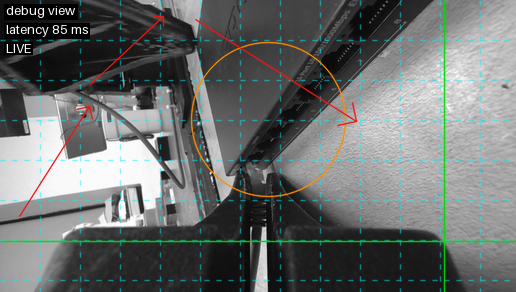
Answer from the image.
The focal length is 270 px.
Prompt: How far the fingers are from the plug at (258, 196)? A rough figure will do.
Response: 39 mm away.

